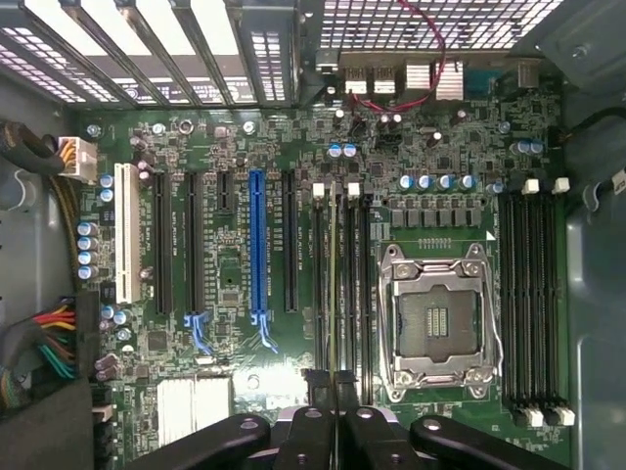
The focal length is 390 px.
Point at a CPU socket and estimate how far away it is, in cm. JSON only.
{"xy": [437, 328], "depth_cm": 25.2}
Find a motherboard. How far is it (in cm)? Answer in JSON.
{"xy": [268, 245], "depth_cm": 25.1}
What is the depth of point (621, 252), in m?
0.219
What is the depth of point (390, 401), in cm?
25.2
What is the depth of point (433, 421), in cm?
9.5
